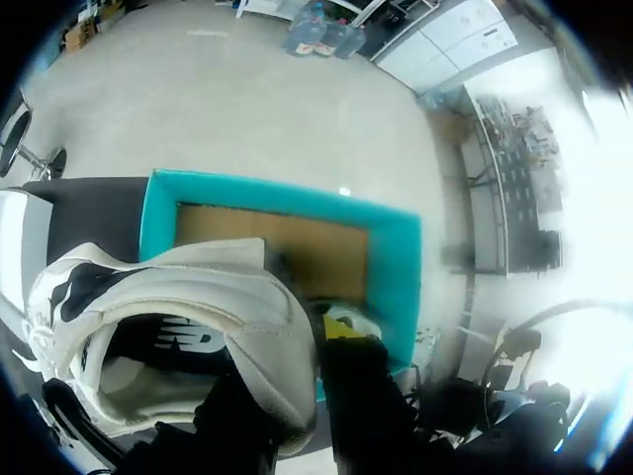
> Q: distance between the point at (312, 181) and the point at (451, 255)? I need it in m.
1.83 m
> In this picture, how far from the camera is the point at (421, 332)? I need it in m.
1.70 m
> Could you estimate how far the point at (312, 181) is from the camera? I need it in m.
1.30 m
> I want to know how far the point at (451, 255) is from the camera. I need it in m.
1.99 m
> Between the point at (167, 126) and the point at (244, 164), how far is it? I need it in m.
0.59 m
